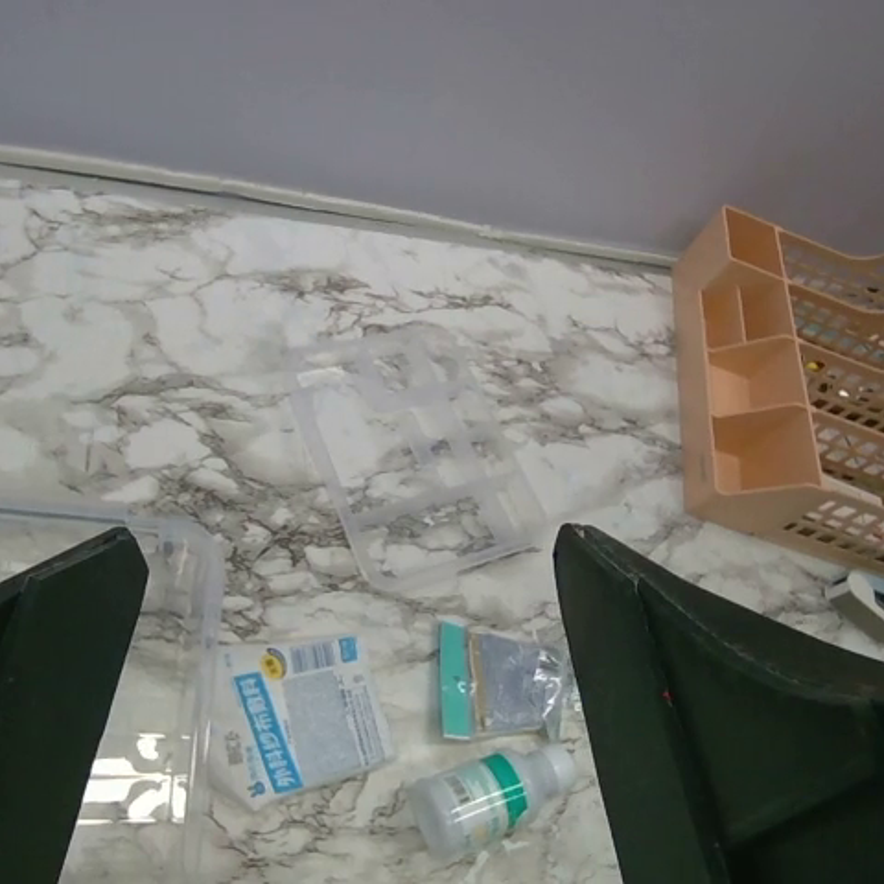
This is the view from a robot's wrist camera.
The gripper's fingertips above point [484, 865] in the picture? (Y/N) Y
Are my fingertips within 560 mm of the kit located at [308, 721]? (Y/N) Y
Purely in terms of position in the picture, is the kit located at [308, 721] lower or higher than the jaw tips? lower
